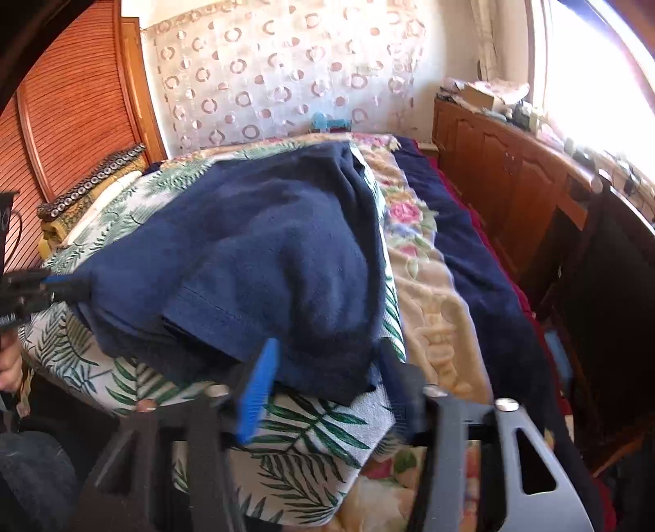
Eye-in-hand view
farthest of the spot at [126, 143] and the spot at [315, 165]: the spot at [126, 143]
distance from camera to the spot at [219, 101]: 1589 mm
more distant: the spot at [391, 132] or the spot at [188, 419]: the spot at [391, 132]
measured depth of the spot at [380, 174]: 896 mm
the spot at [326, 113] camera range: 1726 mm
range the spot at [326, 113] to the spot at [380, 174]: 1258 mm
